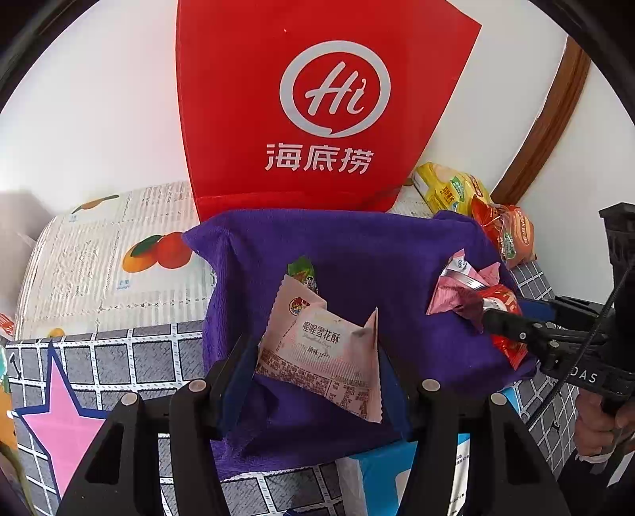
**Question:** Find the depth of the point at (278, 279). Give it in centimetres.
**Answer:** 21.9 centimetres or so.

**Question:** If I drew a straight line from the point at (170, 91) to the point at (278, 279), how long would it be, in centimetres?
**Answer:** 24.6 centimetres

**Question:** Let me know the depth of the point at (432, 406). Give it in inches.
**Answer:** Roughly 2.5 inches from the viewpoint.

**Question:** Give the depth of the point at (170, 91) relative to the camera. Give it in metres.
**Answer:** I'd estimate 0.176 metres.

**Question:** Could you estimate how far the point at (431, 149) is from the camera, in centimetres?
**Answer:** 35.3 centimetres from the camera.

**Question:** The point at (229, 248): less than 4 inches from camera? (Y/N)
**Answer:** N

